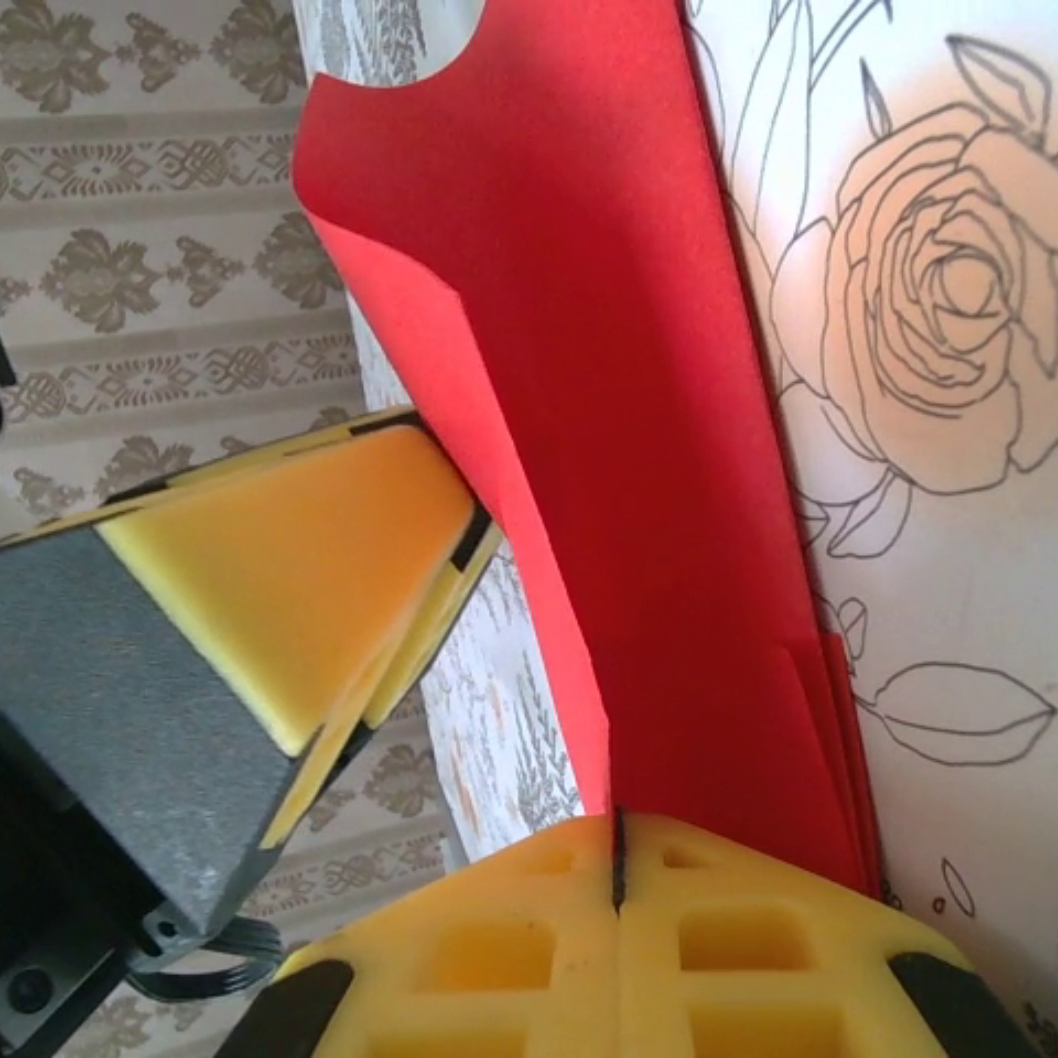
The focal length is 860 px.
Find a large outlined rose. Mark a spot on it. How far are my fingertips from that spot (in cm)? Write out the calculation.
Where the fingertips would meet: pixel (619, 856), depth ≈ 9.3 cm
Large outlined rose: pixel (937, 358), depth ≈ 6.0 cm
Ahead = object depth - fingertip depth = 6.0 - 9.3 = -3.3 cm
Right of the fingertips ≈ 2.2 cm
Down from the fingertips ≈ -4.8 cm
Straight-line distance = √(ahead² + right² + down²) = √((-3.3)² + 2.2² + (-4.8)²) = 6.2 cm
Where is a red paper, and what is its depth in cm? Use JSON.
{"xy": [516, 210], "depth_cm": 9.4}
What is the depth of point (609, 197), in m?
0.089
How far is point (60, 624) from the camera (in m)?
0.101
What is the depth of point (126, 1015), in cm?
65.8
